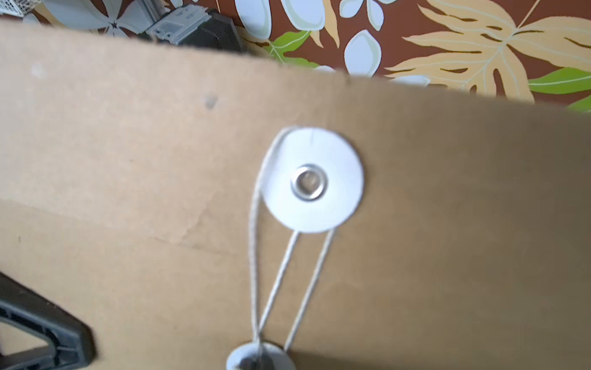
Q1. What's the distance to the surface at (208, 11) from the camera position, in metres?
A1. I'd say 0.508 m.

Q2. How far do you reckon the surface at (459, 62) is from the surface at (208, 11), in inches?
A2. Looks like 16.1 in.

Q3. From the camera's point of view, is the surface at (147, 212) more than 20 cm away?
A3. No

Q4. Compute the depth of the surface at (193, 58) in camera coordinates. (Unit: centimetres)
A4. 6.5 cm, roughly.

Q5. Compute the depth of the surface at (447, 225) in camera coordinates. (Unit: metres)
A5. Depth: 0.071 m.

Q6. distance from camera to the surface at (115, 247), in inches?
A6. Close to 3.2 in.

